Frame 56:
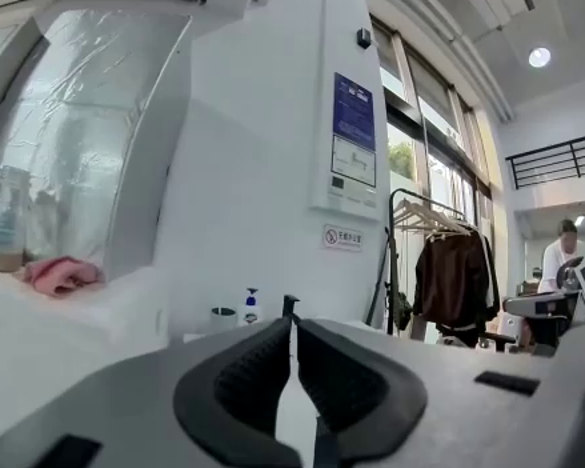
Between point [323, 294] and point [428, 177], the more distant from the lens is point [428, 177].
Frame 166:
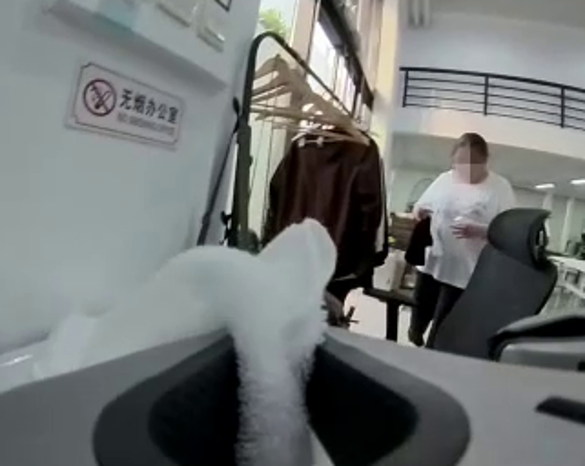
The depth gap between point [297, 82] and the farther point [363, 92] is 278.5 cm.
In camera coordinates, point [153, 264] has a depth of 60.1 cm.
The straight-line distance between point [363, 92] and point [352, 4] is 150.7 cm.
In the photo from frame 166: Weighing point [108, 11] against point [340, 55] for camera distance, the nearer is point [108, 11].
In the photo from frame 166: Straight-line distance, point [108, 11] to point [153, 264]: 52.6 cm.
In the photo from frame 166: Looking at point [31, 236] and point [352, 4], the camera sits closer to point [31, 236].
